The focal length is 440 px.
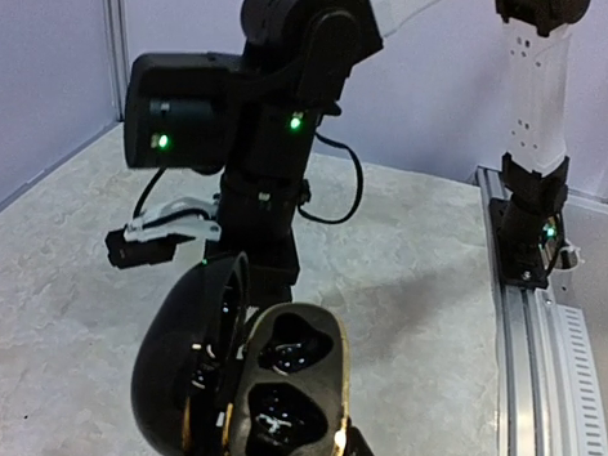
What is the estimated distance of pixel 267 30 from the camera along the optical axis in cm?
24.1

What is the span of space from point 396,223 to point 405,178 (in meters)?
0.14

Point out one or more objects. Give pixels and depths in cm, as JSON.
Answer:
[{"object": "open gold-rimmed black charging case", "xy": [282, 414], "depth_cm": 7.8}]

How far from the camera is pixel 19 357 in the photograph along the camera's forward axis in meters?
0.37

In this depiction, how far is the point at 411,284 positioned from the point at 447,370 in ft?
0.41

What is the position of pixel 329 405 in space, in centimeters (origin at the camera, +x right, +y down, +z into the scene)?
(0.5, 3.4, 8.1)

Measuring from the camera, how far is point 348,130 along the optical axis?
0.79m

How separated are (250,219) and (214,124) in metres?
0.08

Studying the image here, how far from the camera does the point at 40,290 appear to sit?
44.9 centimetres

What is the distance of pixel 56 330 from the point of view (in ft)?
1.33

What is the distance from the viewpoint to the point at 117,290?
0.46m

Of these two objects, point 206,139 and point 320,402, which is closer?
point 320,402

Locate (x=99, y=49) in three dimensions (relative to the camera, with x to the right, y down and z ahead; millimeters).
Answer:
(-402, -354, 754)

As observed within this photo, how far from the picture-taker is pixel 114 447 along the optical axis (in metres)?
0.32

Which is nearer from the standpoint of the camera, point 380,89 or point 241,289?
point 241,289

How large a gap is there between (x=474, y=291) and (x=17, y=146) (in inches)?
28.30

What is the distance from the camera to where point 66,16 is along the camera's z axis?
63.6 centimetres

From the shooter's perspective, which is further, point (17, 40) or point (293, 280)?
point (17, 40)
